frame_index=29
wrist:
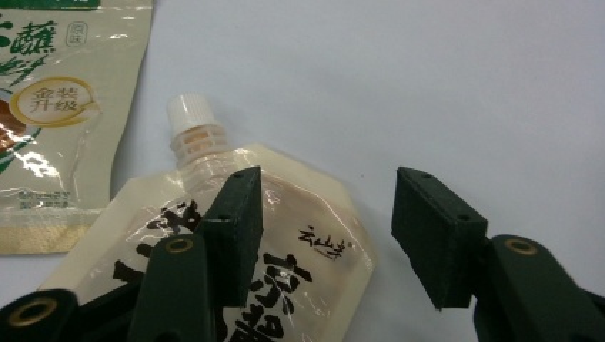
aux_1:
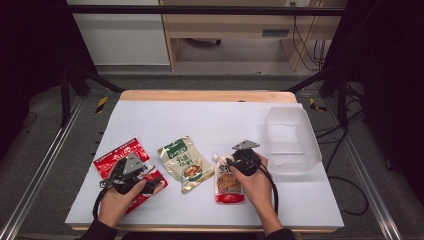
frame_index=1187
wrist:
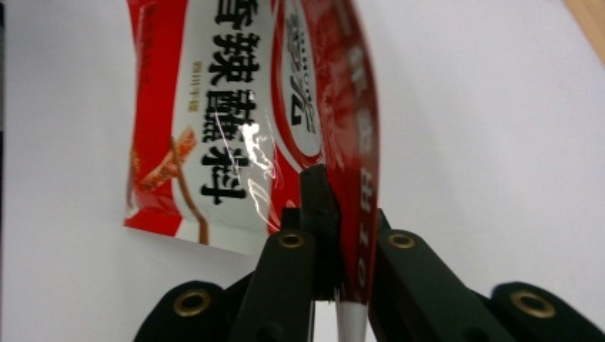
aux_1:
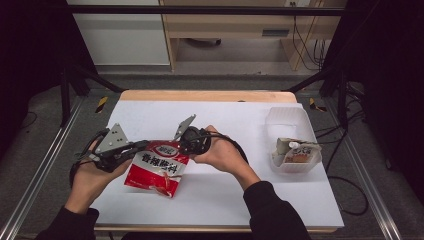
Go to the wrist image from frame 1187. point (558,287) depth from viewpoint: 21.7 cm
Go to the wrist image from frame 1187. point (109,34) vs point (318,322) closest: point (318,322)
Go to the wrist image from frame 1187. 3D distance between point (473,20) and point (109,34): 32.1 cm
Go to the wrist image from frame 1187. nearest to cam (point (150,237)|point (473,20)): point (150,237)
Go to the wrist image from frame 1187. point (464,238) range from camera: 22.1 cm
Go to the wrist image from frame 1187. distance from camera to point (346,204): 8.0 cm
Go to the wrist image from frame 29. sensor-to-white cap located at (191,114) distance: 14.0 cm
